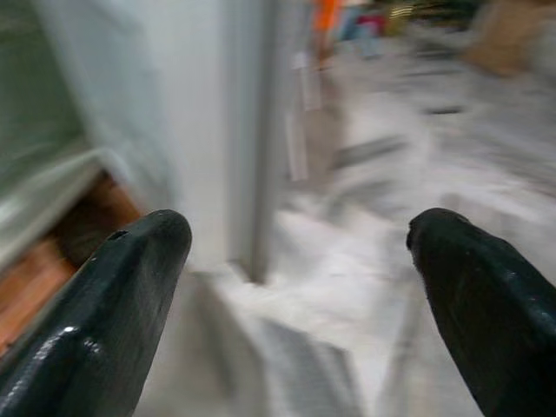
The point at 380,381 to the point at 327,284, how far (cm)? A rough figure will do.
25

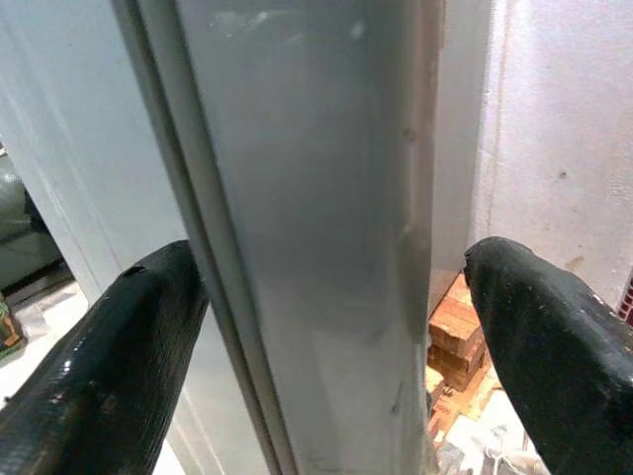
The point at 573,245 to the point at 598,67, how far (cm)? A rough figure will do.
33

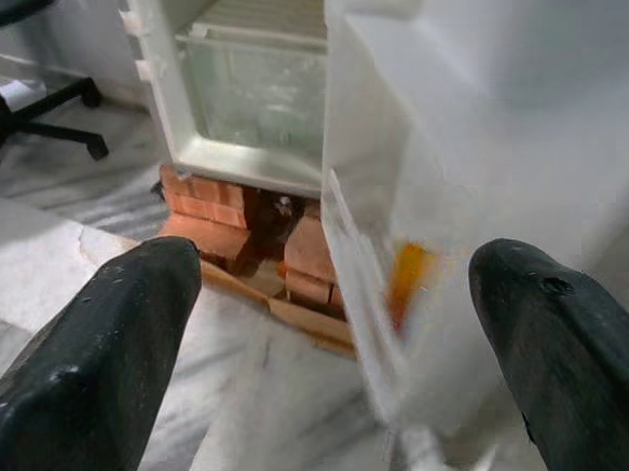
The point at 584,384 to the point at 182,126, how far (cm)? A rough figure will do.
90

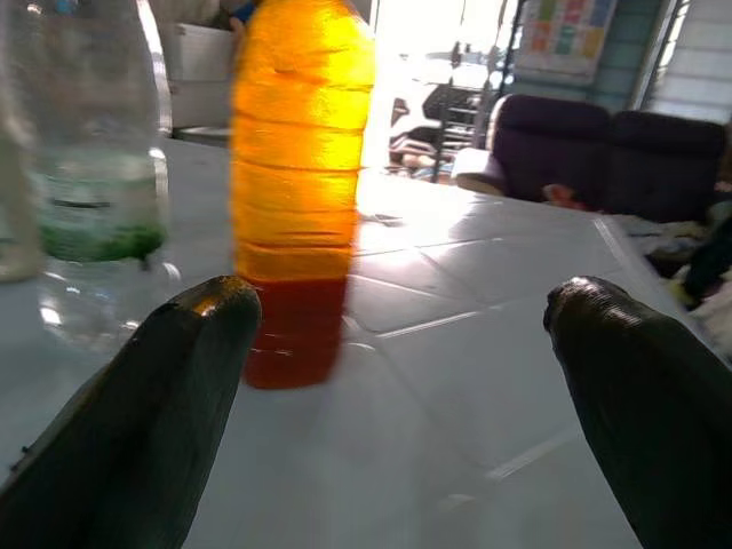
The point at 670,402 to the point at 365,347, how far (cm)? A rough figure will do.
20

